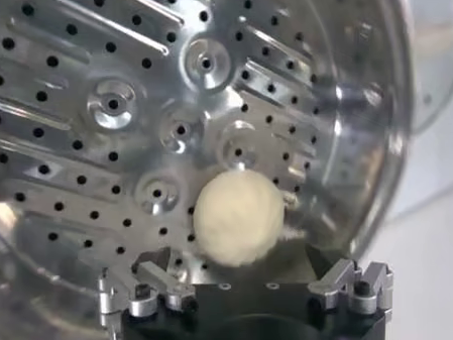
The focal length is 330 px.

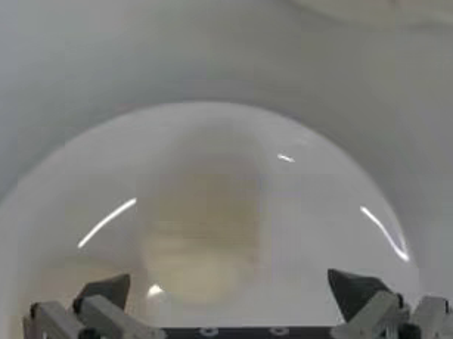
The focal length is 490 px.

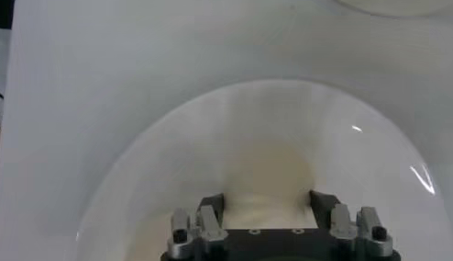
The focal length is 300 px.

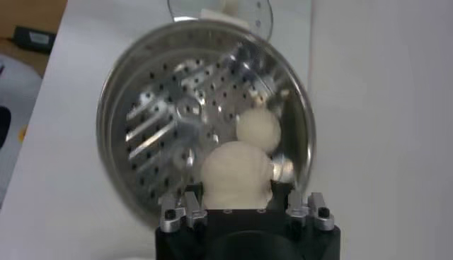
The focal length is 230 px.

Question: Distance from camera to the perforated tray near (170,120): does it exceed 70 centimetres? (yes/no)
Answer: no

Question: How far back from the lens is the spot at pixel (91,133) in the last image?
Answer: 44.0 centimetres

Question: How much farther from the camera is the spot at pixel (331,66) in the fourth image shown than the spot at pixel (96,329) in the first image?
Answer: 38.5 centimetres

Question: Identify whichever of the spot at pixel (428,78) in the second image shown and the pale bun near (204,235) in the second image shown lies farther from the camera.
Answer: the spot at pixel (428,78) in the second image shown

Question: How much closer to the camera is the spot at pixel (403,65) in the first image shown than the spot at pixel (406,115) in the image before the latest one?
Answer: 5.4 centimetres

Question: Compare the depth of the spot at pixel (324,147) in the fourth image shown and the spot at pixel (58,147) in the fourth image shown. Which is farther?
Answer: the spot at pixel (324,147) in the fourth image shown

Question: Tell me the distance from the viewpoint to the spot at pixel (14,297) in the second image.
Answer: 28.1 centimetres

